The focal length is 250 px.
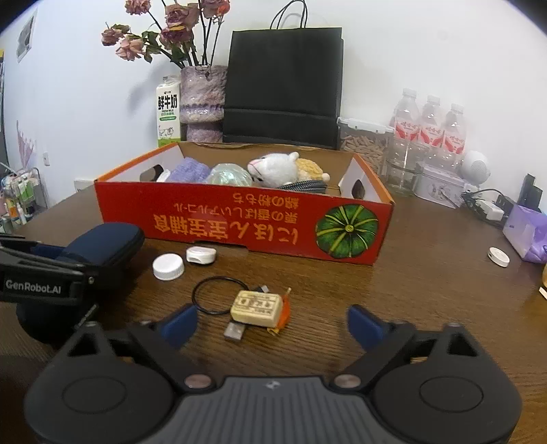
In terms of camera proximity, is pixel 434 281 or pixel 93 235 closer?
pixel 93 235

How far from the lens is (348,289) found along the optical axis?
8.61 inches

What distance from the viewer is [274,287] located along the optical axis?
217 mm

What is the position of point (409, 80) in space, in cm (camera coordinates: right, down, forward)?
(31.5, -38.9, 43.8)

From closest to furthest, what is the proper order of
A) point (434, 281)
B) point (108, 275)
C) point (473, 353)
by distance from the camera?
point (473, 353) → point (108, 275) → point (434, 281)

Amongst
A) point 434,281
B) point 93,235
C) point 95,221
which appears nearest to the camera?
point 93,235

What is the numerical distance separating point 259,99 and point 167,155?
0.24m

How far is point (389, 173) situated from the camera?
0.45m

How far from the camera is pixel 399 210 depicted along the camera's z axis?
15.12 inches

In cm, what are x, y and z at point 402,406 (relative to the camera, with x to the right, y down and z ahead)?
(2.9, 3.6, 4.3)

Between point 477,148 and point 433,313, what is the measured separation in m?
0.54

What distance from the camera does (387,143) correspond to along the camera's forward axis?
1.470ft

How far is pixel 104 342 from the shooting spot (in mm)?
65

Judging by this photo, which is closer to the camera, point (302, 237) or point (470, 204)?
point (302, 237)

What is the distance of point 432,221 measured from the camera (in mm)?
361

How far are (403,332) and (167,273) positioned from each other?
193 millimetres

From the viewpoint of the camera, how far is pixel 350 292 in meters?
0.22

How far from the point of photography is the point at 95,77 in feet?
2.18

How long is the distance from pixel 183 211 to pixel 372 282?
196mm

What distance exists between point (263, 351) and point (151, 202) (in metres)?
0.18

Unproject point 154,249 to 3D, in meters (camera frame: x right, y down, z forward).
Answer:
(-0.129, 0.003, 0.252)

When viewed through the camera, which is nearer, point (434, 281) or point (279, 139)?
point (434, 281)

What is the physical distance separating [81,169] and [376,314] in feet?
4.40
